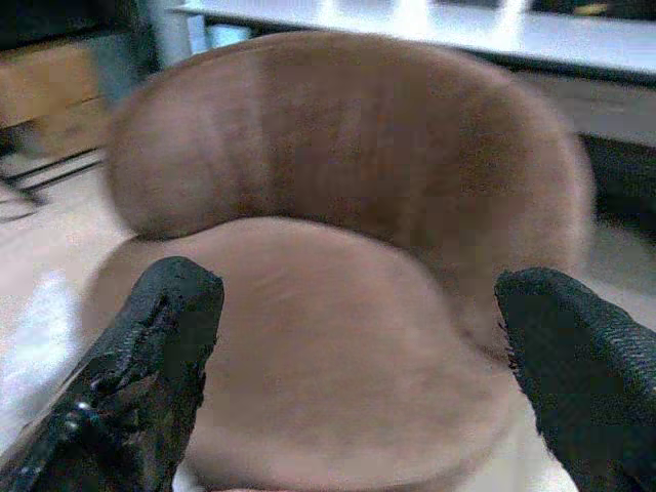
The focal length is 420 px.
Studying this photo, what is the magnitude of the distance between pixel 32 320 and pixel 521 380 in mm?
820

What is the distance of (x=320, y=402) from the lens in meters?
0.56

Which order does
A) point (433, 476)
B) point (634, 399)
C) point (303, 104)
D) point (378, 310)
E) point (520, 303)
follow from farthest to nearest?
point (303, 104)
point (378, 310)
point (433, 476)
point (520, 303)
point (634, 399)

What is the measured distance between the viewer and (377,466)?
519mm

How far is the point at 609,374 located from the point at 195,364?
0.07 m

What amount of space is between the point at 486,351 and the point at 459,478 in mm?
185

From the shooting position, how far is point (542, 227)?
1.846 ft

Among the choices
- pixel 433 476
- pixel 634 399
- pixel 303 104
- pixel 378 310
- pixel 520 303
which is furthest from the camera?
pixel 303 104

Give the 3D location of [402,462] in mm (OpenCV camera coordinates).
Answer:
(95, 278, 526)

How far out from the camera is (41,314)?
712 millimetres

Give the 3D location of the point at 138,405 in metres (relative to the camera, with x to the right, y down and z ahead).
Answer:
(-0.028, 0.024, 0.061)

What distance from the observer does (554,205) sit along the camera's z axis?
0.57 meters

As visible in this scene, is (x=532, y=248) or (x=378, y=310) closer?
(x=532, y=248)

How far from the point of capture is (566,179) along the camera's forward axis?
23.04 inches

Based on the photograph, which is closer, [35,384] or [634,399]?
[634,399]

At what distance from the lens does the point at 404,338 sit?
651 mm

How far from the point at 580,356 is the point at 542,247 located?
1.773 ft

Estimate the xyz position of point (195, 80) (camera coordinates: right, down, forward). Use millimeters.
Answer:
(-263, -324, 822)

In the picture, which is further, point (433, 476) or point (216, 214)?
point (216, 214)

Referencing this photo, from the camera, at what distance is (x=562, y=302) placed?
3.12 inches

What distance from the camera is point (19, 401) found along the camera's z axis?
62.3 centimetres

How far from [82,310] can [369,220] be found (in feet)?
1.83

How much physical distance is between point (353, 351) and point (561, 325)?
0.56 metres
